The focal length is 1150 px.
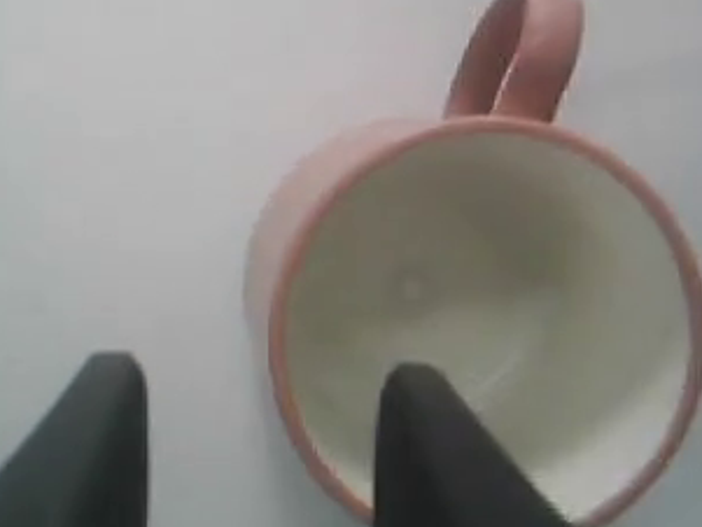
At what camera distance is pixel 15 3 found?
0.884ft

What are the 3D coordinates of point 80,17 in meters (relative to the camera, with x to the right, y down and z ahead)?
(-0.065, -0.059, 0.271)

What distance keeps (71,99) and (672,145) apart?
148 mm

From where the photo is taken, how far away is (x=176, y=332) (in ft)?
0.926

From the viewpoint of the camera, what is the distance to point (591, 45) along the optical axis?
0.285m

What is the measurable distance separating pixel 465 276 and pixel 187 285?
6.8 centimetres

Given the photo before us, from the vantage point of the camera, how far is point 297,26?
277mm

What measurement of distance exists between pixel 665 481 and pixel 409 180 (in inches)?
3.99

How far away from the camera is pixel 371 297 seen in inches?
11.11

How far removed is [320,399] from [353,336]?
1.8cm

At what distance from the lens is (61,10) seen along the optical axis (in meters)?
0.271

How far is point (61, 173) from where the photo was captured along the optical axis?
0.275 metres

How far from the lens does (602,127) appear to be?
28.8cm

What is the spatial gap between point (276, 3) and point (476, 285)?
85 millimetres

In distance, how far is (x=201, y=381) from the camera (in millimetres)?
284

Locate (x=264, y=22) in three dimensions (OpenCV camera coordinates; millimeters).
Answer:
(-21, -59, 276)

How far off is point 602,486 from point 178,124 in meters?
0.127

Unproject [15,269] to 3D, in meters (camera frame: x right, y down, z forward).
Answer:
(-0.082, 0.002, 0.277)
